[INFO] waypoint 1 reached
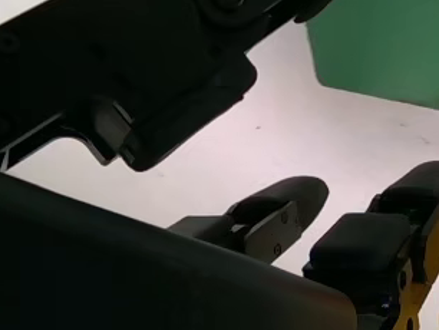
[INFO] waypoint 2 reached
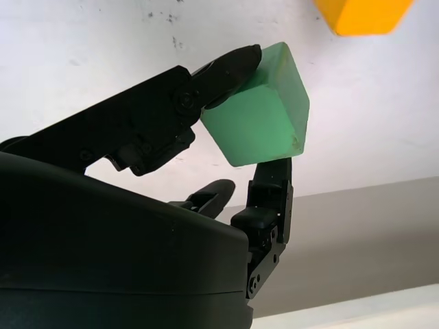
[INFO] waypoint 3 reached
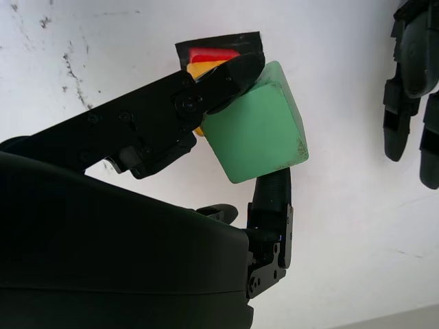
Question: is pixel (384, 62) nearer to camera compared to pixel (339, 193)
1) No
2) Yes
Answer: 2)

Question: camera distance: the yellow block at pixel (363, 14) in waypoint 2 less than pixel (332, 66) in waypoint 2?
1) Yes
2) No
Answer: 1)

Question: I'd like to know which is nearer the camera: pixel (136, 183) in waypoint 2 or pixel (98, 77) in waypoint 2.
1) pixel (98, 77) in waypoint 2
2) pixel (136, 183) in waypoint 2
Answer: 1)

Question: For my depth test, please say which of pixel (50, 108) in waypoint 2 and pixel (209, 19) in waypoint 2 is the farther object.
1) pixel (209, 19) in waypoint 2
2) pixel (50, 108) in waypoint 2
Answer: 2)

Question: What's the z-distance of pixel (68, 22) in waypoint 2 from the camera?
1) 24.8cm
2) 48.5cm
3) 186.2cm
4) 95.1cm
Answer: 1)

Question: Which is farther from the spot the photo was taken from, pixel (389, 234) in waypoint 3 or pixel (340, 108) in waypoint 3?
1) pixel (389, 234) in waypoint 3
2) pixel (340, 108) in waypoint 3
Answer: 1)

